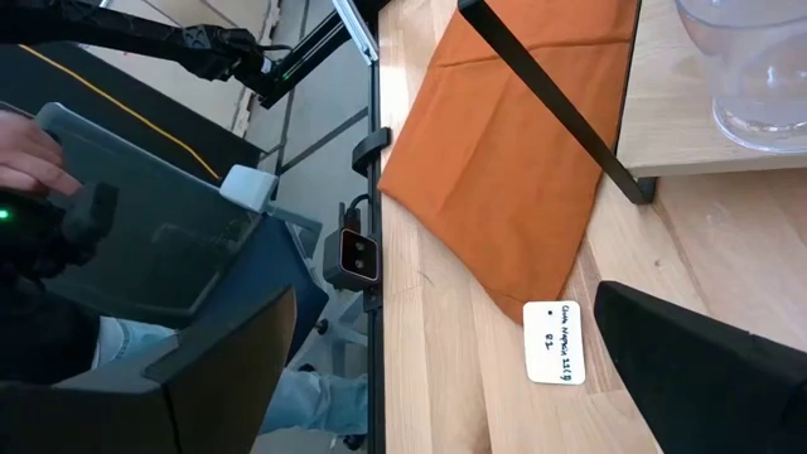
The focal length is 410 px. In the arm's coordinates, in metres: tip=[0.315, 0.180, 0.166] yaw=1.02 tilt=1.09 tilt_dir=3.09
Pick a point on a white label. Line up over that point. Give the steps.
White label: at (554, 343)
Where the gripper would land: (638, 382)
Error right in the picture ≈ -0.039 m
Error up in the picture ≈ 0.027 m
Picture right, in the arm's axes = (cos(yaw), sin(yaw)) = (cos(1.02), sin(1.02)) = (0.523, 0.852)
Picture up, in the arm's axes = (-sin(yaw), cos(yaw)) = (-0.852, 0.523)
Move = error right · picture right + error up · picture up = -0.039 · (0.523, 0.852) + 0.027 · (-0.852, 0.523) = (-0.043, -0.019) m
Target = tip + move = (0.315, 0.180) + (-0.043, -0.019) = (0.272, 0.161) m
Length of the move = √((-0.043)² + (-0.019)²) = 0.047 m
Lined up to begin with (within 0.02 m)? 0.047 ≥ 0.02, so no
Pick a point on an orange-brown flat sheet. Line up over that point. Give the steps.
Orange-brown flat sheet: at (517, 164)
Where the gripper would land: (638, 382)
Error right in the picture ≈ -0.043 m
Error up in the picture ≈ 0.169 m
Picture right, in the arm's axes = (cos(yaw), sin(yaw)) = (cos(1.02), sin(1.02)) = (0.523, 0.852)
Picture up, in the arm's axes = (-sin(yaw), cos(yaw)) = (-0.852, 0.523)
Move = error right · picture right + error up · picture up = -0.043 · (0.523, 0.852) + 0.169 · (-0.852, 0.523) = (-0.166, 0.052) m
Target = tip + move = (0.315, 0.180) + (-0.166, 0.052) = (0.149, 0.232) m
Length of the move = √((-0.166)² + 0.052²) = 0.174 m
Lined up to begin with (within 0.02 m)? 0.174 ≥ 0.02, so no
